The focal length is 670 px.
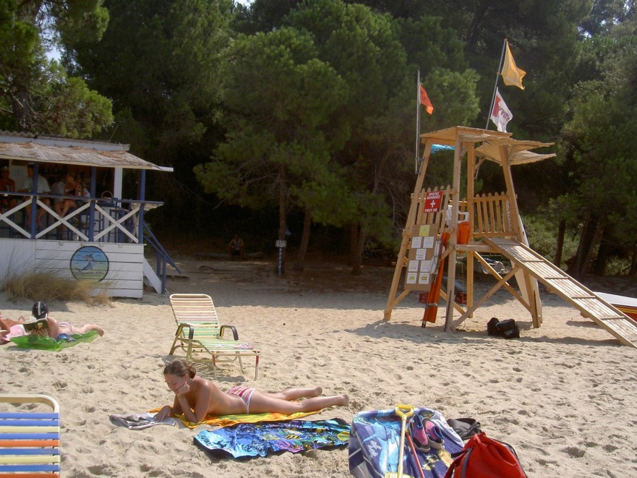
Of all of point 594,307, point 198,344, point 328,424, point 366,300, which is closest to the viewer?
point 328,424

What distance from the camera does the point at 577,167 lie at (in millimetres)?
20594

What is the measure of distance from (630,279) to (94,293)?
55.3ft

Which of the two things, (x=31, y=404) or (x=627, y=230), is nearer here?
(x=31, y=404)

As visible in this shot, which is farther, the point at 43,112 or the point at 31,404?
the point at 43,112

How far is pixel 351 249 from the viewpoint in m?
22.6

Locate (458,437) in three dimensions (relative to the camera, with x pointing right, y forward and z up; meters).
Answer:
(0.95, 4.53, -1.34)

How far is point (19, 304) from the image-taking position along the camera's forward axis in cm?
1096

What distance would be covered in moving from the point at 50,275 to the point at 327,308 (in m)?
5.62

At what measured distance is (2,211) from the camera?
13.9 m

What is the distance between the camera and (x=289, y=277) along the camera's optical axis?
1958cm

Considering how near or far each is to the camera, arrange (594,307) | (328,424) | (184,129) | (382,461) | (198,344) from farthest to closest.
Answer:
(184,129), (594,307), (198,344), (328,424), (382,461)

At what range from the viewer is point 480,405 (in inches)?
236

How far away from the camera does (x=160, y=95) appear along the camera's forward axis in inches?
864

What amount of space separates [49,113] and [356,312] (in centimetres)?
968

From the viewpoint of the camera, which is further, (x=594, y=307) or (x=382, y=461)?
(x=594, y=307)

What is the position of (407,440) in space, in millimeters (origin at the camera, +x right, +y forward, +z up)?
(576, 4356, -1302)

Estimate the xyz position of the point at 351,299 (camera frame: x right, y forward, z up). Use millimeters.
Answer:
(807, 16683, -1487)

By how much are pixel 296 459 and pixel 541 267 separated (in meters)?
7.29

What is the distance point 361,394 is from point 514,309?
1022 centimetres

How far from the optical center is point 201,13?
2171 cm

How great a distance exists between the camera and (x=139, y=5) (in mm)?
21472

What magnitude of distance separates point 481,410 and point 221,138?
18.2 m
